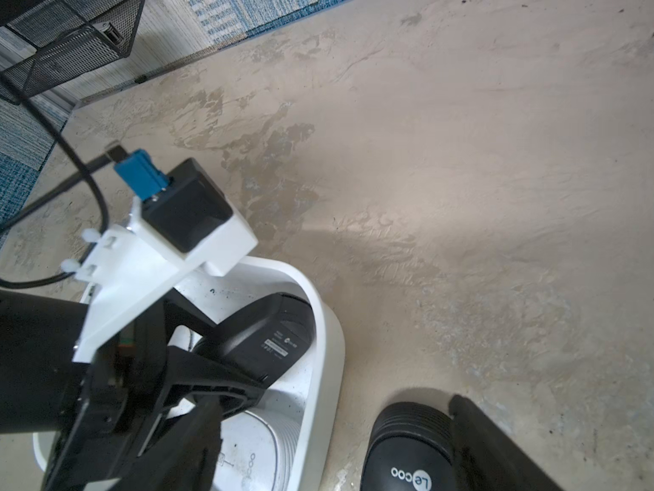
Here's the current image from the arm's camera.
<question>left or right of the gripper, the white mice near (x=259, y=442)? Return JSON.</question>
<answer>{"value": "left"}</answer>
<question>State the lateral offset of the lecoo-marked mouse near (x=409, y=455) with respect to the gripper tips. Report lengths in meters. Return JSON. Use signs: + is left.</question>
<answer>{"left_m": -0.039}</answer>
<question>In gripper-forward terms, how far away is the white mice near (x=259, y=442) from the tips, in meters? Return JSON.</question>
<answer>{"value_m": 0.052}</answer>
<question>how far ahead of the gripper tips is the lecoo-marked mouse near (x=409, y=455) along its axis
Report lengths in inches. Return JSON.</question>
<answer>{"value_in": 1.2}</answer>
